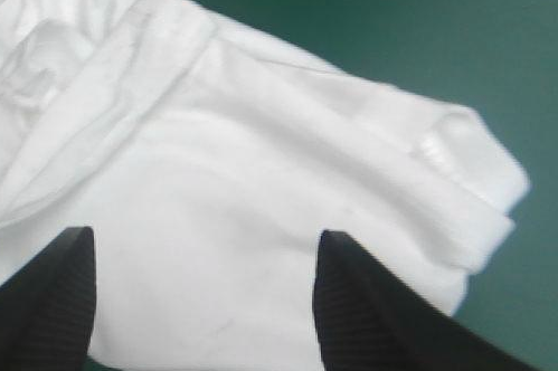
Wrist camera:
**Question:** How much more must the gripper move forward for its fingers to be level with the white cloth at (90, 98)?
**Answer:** To be level with the white cloth, the gripper must still advance 15.6 cm.

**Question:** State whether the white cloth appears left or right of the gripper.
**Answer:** With respect to the fingers, the white cloth is located on the left.

